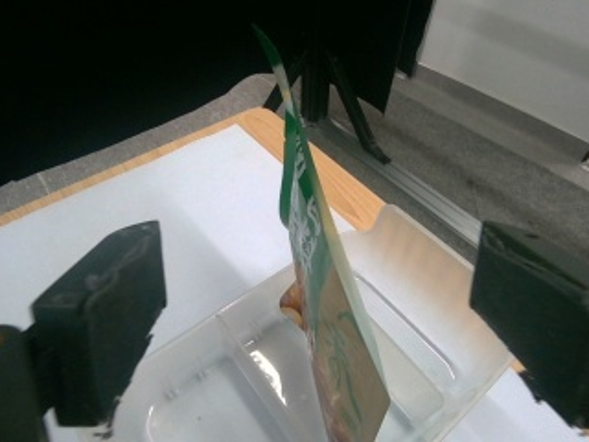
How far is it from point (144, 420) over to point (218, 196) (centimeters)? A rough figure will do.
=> About 22 cm, straight-line.
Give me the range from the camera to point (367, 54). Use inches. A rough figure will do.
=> Around 51 in.
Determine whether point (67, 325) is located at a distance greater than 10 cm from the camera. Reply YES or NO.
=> NO
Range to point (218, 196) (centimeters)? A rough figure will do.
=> About 42 cm.
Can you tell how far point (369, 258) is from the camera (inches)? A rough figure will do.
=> The camera is 13 in from point (369, 258).
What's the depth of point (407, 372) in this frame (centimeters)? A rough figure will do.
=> The camera is 25 cm from point (407, 372).
